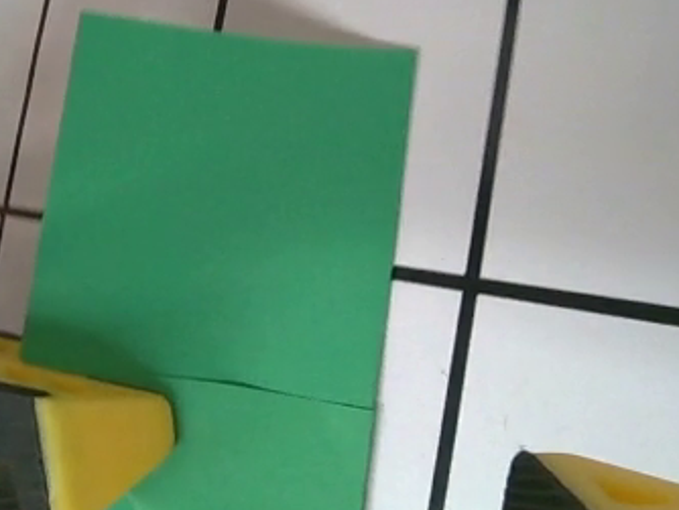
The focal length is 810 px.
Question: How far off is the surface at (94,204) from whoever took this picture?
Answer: 222 mm

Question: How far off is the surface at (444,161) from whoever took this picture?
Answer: 208 mm

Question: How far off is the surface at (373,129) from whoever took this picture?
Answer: 219 mm

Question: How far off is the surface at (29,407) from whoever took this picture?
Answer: 179 mm

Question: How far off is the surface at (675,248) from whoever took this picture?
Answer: 178 mm

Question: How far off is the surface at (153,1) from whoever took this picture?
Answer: 276 mm

